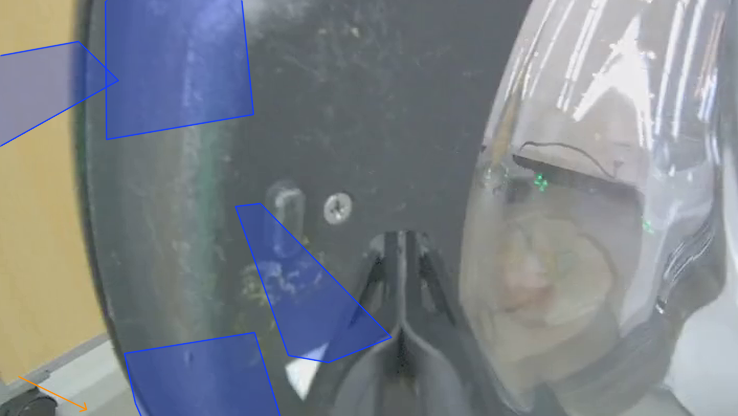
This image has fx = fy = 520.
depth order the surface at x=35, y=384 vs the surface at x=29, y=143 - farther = The surface at x=35, y=384
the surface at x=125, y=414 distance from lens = 0.764 m
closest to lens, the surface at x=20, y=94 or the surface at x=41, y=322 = The surface at x=20, y=94
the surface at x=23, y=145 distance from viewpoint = 0.674 m
